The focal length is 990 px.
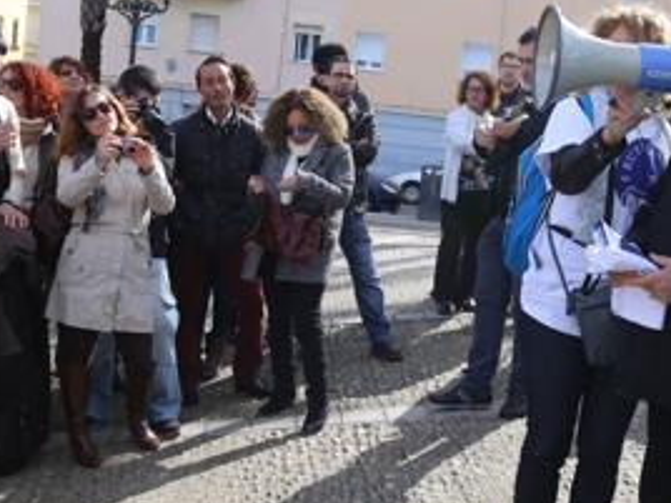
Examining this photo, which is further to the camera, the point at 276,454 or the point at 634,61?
the point at 276,454

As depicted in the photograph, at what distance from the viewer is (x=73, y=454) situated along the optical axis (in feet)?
15.9

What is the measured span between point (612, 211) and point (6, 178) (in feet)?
9.34

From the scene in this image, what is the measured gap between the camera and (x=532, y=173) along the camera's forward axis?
334cm

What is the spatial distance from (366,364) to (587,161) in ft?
11.8

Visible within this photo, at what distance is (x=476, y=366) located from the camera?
540 centimetres

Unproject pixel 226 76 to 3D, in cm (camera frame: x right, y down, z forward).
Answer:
(-58, -94, 534)

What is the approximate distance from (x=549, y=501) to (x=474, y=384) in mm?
2241

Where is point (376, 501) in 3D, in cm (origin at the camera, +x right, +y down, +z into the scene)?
(18, 106, 424)

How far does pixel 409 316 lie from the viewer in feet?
25.0

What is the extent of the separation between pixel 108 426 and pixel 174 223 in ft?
3.61

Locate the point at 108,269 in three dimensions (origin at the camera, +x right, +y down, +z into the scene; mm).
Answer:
(-1028, 77, 4645)

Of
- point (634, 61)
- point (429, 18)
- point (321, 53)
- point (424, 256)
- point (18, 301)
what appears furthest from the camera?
point (429, 18)

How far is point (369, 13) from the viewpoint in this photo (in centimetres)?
3023

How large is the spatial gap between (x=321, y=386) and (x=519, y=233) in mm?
2063

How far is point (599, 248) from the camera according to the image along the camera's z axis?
2494 millimetres

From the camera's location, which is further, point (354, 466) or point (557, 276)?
point (354, 466)

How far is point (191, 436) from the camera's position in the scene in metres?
5.12

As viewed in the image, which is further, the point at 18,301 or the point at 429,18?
the point at 429,18

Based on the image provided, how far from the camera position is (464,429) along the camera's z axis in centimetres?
507

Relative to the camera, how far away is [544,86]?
9.15 ft

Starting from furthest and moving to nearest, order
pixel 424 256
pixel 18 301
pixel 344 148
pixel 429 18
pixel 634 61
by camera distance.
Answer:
pixel 429 18
pixel 424 256
pixel 344 148
pixel 18 301
pixel 634 61

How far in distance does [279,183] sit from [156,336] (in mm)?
1000
